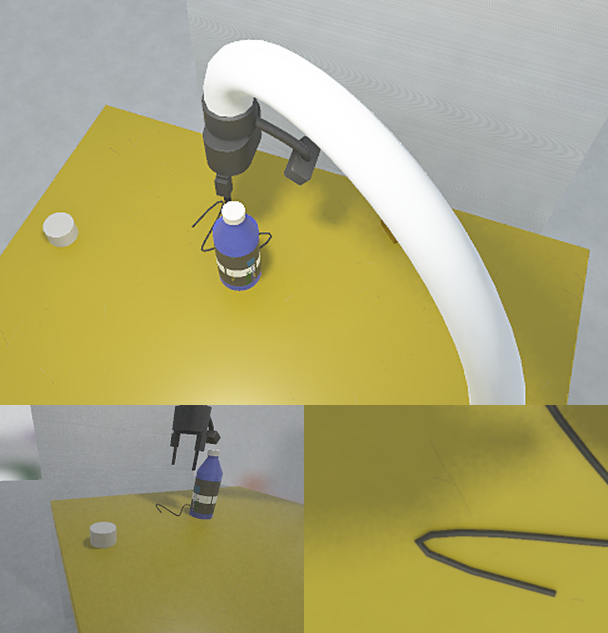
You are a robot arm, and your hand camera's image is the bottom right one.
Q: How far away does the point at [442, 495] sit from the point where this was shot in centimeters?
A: 22.0 cm
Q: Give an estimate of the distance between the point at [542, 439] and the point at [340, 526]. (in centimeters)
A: 9.2 cm
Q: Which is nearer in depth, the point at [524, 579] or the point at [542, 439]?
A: The point at [542, 439]
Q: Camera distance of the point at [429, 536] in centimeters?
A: 22.7 cm
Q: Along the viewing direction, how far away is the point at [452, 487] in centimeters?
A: 21.7 cm
